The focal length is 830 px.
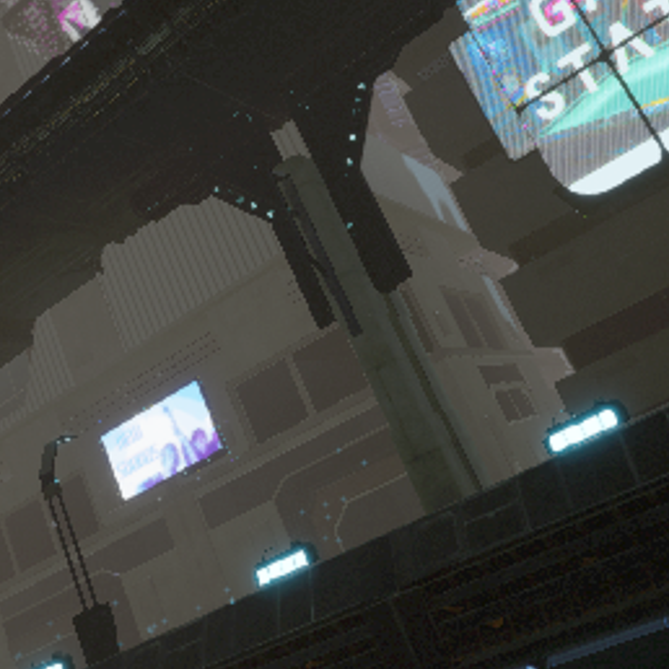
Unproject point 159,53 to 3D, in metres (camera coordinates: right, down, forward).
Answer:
(-3.23, -5.19, 14.92)

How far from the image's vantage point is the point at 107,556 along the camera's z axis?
3343cm

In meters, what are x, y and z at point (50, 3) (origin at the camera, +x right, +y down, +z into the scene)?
(-12.80, -14.93, 36.33)

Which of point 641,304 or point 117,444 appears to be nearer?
point 641,304

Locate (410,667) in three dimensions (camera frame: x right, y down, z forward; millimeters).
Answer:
(1077, 4718, 12118)

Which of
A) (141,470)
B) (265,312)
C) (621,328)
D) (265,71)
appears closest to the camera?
(265,71)

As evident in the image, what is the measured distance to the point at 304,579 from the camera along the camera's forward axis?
13.5 m

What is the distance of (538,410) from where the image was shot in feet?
113

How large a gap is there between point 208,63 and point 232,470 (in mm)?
18471

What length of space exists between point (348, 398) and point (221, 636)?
596 inches

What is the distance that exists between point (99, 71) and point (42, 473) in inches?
353

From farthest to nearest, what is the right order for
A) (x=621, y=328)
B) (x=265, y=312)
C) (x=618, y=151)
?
(x=265, y=312) > (x=621, y=328) > (x=618, y=151)

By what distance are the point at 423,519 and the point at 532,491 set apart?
1.79m

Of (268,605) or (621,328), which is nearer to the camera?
(268,605)

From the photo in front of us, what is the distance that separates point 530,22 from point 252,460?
17548mm

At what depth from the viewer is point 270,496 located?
3016 cm

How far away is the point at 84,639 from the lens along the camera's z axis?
692 inches

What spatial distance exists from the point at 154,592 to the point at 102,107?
2199 cm

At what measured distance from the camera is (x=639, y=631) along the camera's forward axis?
10.3 meters

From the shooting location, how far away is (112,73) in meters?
15.2

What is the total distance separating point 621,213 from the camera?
813 inches

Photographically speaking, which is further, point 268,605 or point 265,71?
point 265,71

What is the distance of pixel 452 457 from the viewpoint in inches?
589
